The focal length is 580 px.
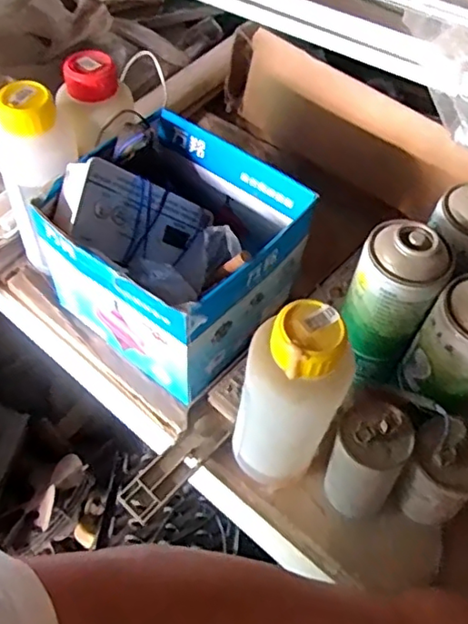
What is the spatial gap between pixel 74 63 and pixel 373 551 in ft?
1.51

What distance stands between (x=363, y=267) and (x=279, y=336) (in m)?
0.13

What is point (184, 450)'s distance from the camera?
48.1 cm

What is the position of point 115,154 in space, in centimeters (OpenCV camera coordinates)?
(-10.0, -13.3, 48.6)

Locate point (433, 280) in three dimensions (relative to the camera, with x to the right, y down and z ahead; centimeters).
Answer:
(14.2, -2.3, 41.8)

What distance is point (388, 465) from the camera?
0.40m

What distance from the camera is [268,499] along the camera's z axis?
18.86 inches

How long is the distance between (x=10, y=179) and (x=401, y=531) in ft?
1.42

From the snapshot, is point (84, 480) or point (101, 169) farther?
point (84, 480)

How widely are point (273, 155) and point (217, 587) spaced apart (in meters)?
0.50

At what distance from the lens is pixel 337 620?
0.38 meters

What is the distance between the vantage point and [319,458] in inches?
19.29

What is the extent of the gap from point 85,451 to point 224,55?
0.94 metres

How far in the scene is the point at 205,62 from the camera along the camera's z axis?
0.72 metres

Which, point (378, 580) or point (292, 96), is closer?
point (378, 580)

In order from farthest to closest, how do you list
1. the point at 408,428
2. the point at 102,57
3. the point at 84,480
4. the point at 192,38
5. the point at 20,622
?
1. the point at 84,480
2. the point at 192,38
3. the point at 102,57
4. the point at 408,428
5. the point at 20,622

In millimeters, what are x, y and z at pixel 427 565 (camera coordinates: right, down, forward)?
(149, 195, 464)

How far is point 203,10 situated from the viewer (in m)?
0.74

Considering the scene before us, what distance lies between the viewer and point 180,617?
1.132ft

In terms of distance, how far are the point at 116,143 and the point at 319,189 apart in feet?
0.96

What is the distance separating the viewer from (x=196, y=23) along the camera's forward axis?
741 millimetres

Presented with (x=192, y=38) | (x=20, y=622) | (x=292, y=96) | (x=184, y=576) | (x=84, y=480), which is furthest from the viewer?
(x=84, y=480)
